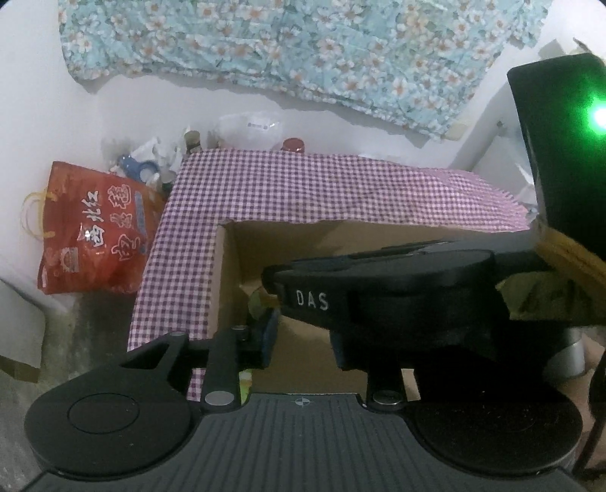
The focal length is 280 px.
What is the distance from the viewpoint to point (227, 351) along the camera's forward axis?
0.09 meters

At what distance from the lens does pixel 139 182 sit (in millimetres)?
717

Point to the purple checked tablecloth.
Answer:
(303, 186)

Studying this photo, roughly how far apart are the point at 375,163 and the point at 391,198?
63 mm

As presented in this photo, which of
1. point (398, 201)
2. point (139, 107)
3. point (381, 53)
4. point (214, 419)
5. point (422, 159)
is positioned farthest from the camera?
point (422, 159)

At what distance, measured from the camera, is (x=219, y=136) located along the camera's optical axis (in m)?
0.84

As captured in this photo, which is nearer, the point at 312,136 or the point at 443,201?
the point at 443,201

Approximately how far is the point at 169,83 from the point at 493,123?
42.54 inches

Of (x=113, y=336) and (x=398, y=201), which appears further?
(x=113, y=336)

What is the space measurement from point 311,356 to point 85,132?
906 millimetres

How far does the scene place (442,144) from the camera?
2.897ft

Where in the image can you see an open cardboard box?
[227,280]

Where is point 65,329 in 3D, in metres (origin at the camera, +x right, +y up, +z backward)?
(-0.710, -0.237, -0.599)

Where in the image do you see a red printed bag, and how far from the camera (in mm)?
[95,231], 488 mm

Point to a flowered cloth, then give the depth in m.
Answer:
(303, 49), 0.591 m

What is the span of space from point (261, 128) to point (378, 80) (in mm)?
387

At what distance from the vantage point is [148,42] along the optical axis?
50.7 cm

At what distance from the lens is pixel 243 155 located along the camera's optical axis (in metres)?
0.37

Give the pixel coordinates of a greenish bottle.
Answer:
[258,303]

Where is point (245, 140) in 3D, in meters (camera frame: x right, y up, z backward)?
(-0.181, 0.349, -0.845)

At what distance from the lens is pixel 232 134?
0.84 meters

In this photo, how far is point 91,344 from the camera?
60.6 centimetres
